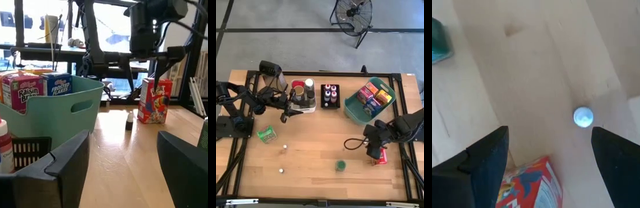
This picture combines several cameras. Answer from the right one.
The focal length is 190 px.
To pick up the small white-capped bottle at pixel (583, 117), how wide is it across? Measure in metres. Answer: The small white-capped bottle at pixel (583, 117): about 0.018 m.
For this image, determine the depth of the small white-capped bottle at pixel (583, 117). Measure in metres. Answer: About 0.168 m.
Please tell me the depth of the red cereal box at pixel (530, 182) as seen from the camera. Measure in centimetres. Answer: Maybe 15.5 cm.
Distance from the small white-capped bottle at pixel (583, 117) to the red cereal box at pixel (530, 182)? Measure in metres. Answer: I get 0.071 m.
